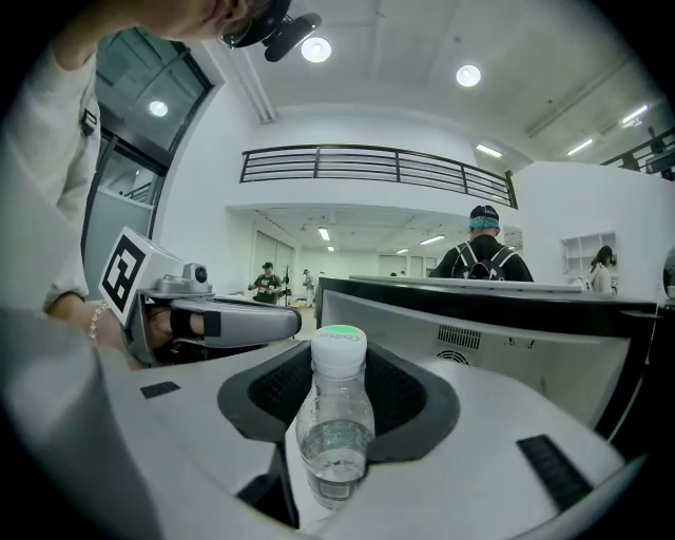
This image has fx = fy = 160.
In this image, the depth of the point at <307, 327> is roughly 4.10 m.
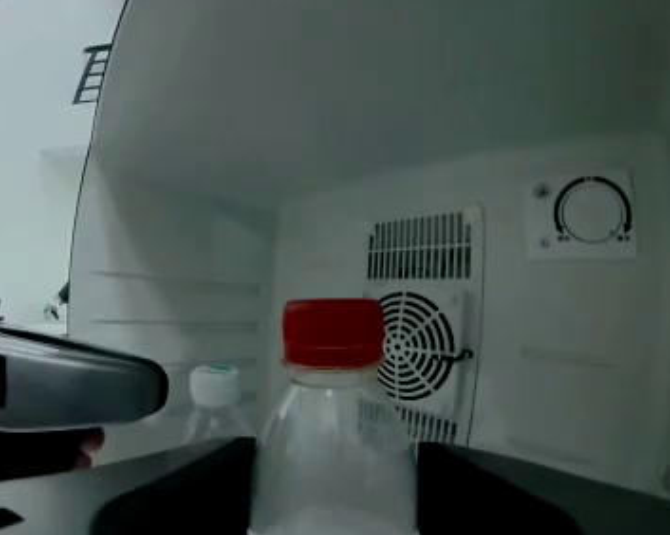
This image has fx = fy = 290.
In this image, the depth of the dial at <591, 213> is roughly 0.13 m.
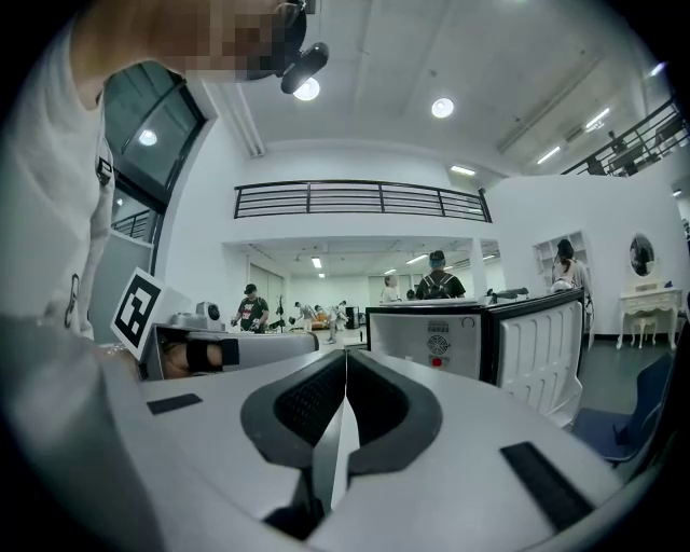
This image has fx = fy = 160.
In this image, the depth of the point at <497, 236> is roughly 3.24 m.
